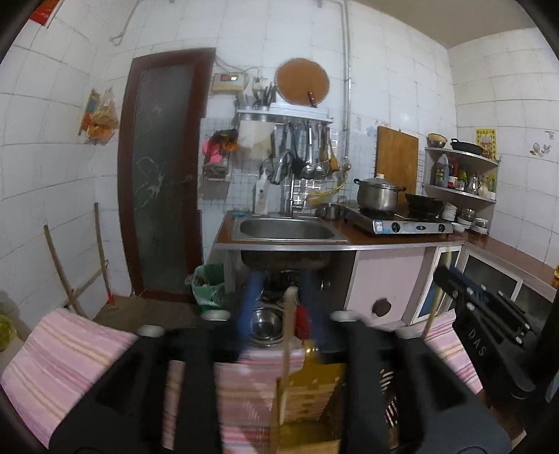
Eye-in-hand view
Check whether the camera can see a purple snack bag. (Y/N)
N
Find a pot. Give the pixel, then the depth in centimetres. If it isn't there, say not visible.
[379, 194], 105.6 cm
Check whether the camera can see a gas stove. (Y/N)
Y
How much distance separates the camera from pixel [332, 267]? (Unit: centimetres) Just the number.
108.8
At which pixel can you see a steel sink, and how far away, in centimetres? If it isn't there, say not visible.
[287, 229], 107.3 cm
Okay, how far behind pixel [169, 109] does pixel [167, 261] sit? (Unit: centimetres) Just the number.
26.8
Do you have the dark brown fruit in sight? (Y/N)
N
